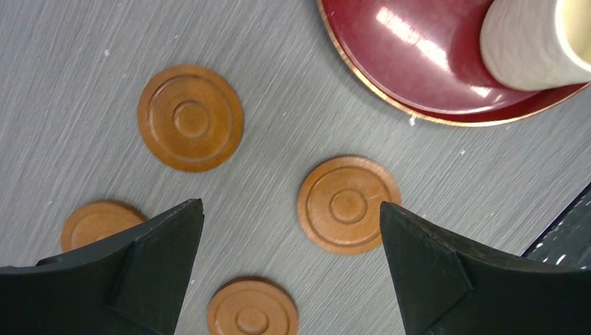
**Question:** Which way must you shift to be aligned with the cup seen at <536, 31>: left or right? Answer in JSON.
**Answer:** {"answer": "right"}

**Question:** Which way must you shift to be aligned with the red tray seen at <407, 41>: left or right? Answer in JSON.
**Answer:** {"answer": "right"}

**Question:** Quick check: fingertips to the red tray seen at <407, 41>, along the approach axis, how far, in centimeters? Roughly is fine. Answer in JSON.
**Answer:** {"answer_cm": 20}

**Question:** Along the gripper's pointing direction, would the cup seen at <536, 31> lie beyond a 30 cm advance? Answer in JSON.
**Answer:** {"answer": false}

